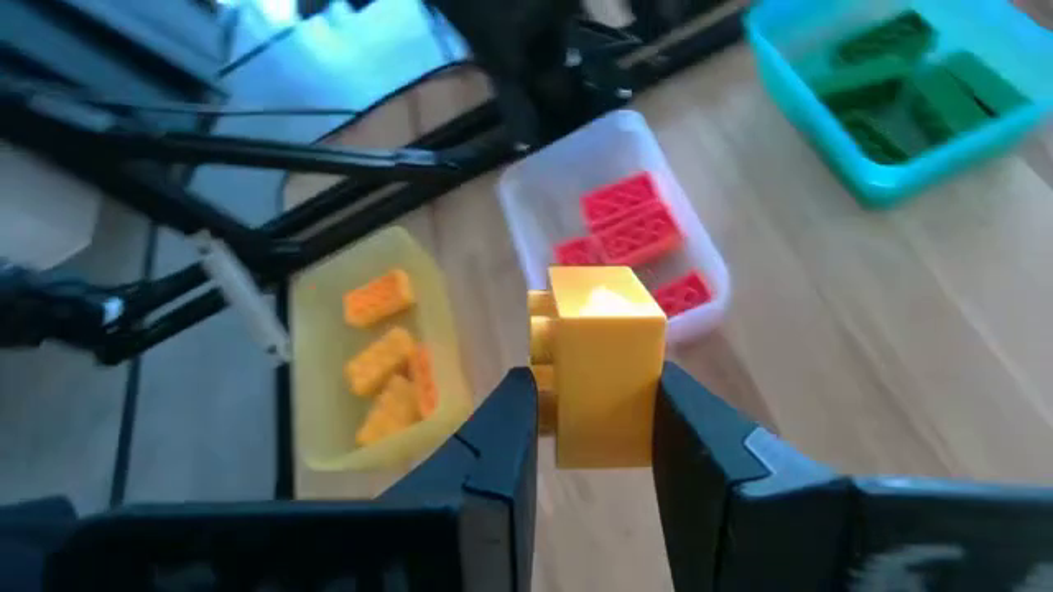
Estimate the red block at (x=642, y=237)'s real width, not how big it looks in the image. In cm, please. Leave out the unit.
4.1
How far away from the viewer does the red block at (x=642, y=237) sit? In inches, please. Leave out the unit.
16.7
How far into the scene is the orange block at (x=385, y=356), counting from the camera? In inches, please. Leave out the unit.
18.6
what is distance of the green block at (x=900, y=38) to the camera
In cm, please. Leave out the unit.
40.1
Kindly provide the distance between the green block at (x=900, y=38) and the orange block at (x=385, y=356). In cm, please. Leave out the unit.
48.6
